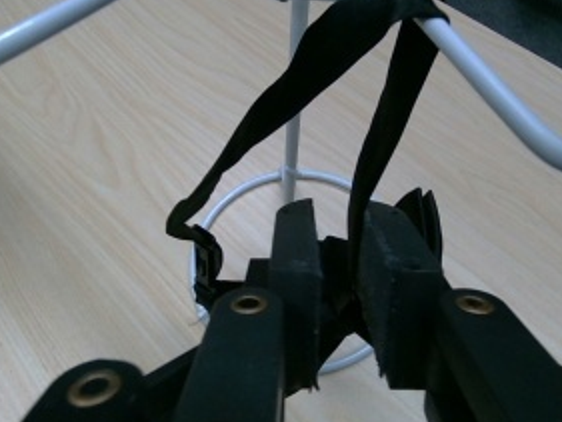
Identify the one closer to the camera: the spot at pixel column 161, row 71 or the spot at pixel column 483, row 275. The spot at pixel column 483, row 275.
Estimate how far from the lens the spot at pixel column 119, row 9 is. Report lengths in cm. 41.6 centimeters.
distance from camera to the spot at pixel column 475, row 189? Report lengths in cm. 30.7 centimeters.
